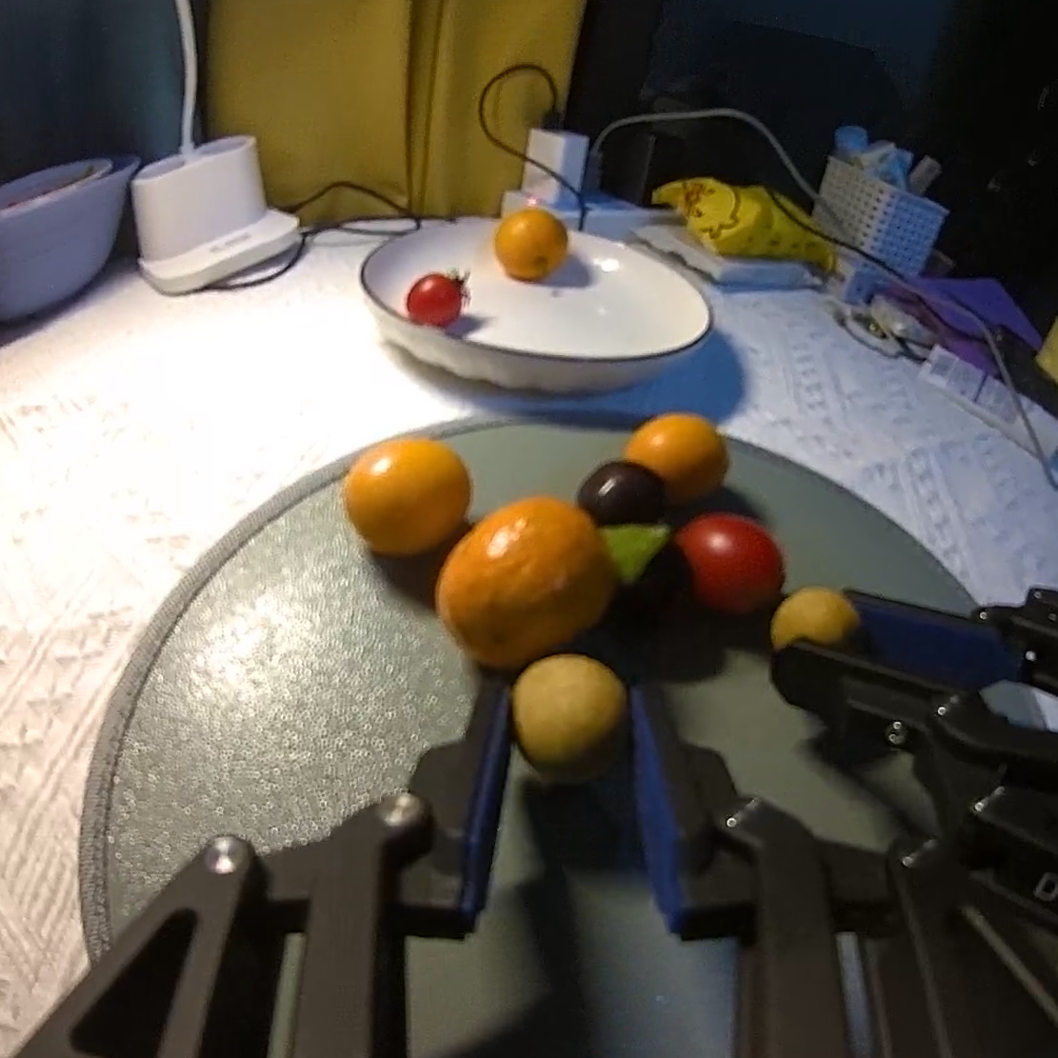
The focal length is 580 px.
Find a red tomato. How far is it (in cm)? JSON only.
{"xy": [729, 563], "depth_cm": 16.0}
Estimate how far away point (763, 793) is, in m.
0.139
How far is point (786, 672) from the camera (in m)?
0.138
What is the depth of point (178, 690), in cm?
12.6
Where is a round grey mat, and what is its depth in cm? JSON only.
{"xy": [268, 706], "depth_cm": 13.1}
